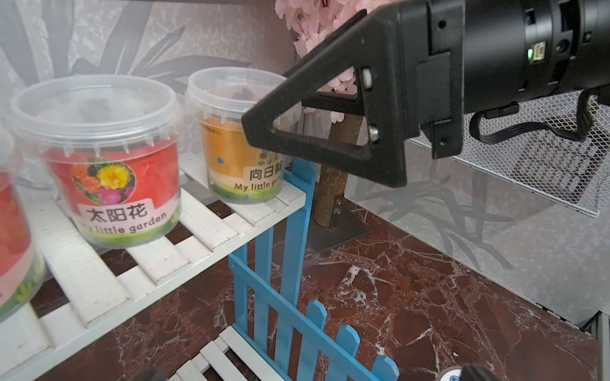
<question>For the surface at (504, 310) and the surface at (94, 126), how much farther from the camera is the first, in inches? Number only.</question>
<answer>15.2</answer>
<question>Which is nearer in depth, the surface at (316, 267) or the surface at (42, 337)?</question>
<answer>surface at (42, 337)</answer>
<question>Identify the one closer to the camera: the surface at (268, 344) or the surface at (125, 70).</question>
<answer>surface at (268, 344)</answer>
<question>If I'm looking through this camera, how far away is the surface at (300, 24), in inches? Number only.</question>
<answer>18.7</answer>
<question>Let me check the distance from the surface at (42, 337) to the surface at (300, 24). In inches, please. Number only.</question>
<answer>18.4</answer>
